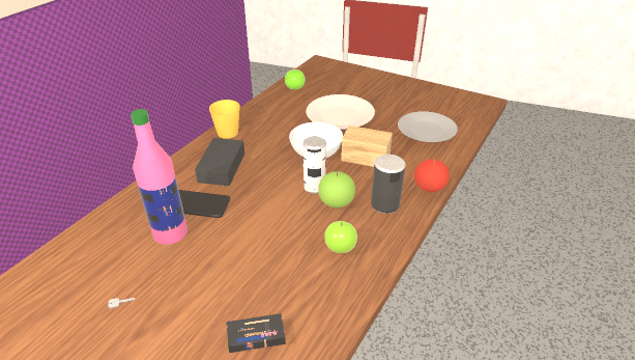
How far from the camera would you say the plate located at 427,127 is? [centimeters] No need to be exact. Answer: 137
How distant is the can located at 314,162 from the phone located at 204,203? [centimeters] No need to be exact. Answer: 27
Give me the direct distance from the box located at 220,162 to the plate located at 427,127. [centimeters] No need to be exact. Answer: 59
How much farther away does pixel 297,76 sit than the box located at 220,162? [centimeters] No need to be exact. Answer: 35
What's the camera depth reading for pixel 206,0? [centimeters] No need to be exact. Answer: 165
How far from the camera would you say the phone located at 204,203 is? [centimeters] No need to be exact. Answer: 111
